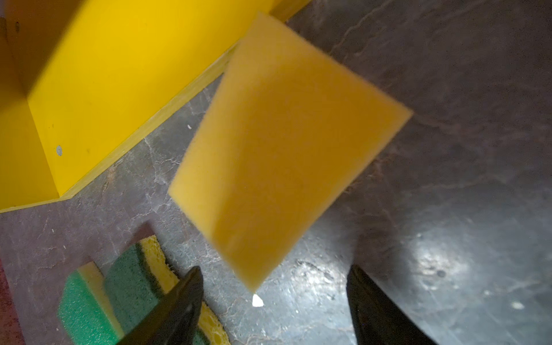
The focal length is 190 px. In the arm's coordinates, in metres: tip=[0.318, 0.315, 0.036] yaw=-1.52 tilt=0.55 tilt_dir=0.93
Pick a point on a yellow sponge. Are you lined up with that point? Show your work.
Yellow sponge: pixel (297, 124)
Spot straight below the gripper: (290, 254)
Offset right in the image ≈ 0.012 m
Offset up in the image ≈ 0.068 m
Image right, in the arm's axes = (cos(yaw), sin(yaw)) = (cos(-1.52), sin(-1.52)) = (0.051, -0.999)
Image up, in the arm's axes = (-sin(yaw), cos(yaw)) = (0.999, 0.051)
Move = offset right * image right + offset up * image up = 0.012 * (0.051, -0.999) + 0.068 * (0.999, 0.051) = (0.069, -0.009) m
Target = tip + move = (0.318, 0.315) + (0.069, -0.009) = (0.387, 0.306) m
Distance to move = sqrt(0.069^2 + (-0.009)^2) = 0.070 m
Lined up (within 0.02 m)? 0.070 >= 0.02, so no
